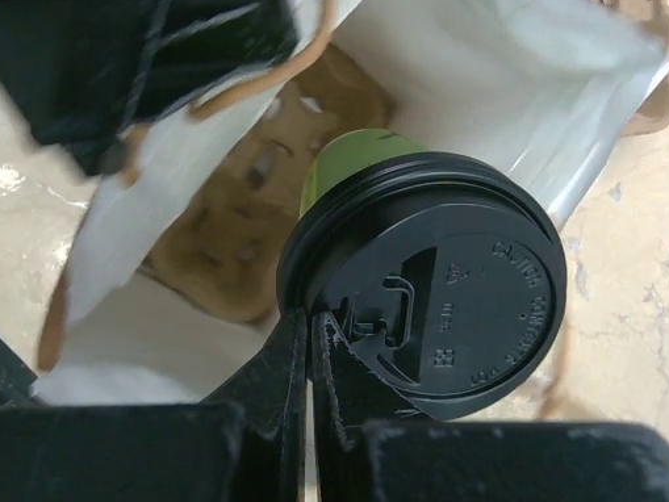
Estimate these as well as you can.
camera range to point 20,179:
38.0 cm.
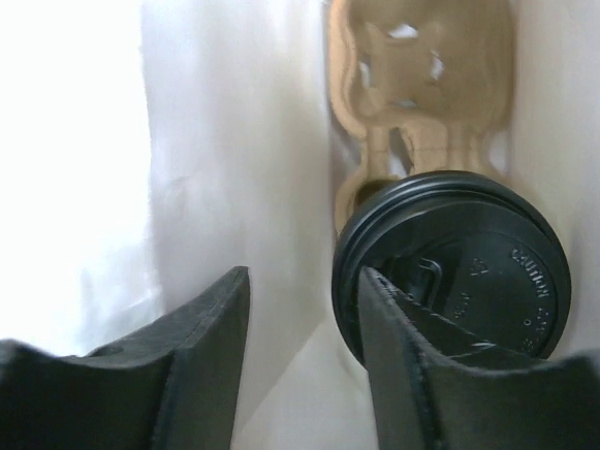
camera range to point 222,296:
11.1 cm.
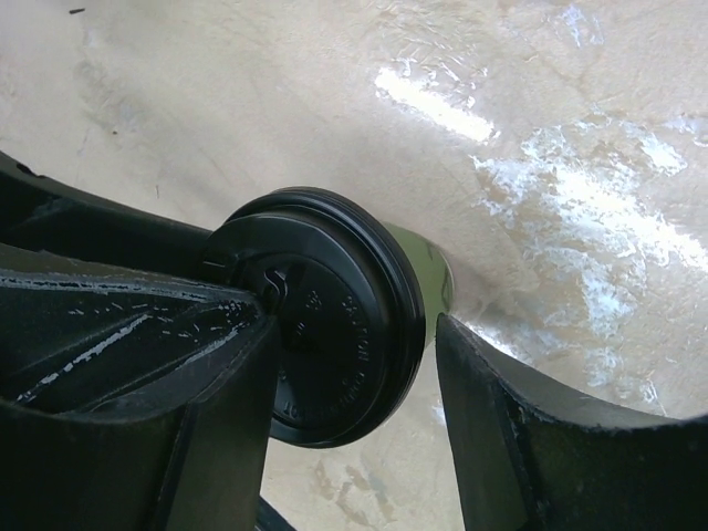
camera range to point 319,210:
14.4 cm.
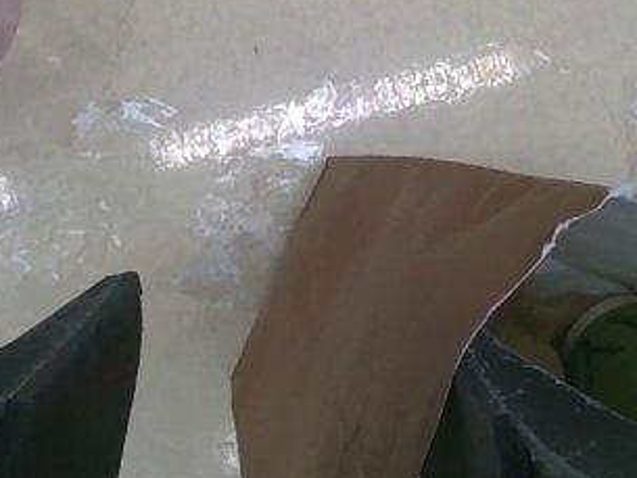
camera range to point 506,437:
8.3 cm.
